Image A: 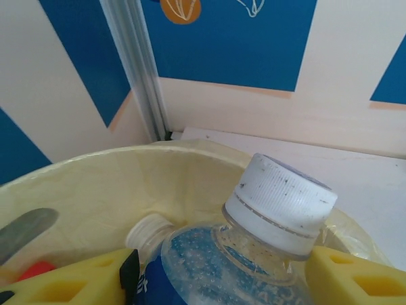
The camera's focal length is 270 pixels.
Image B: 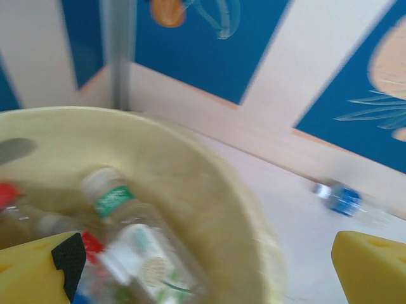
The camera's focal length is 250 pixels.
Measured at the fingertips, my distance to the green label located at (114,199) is 17.8 cm.
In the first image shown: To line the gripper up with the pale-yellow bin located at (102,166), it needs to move 8.2 cm left.
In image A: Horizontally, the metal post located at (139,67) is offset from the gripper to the left.
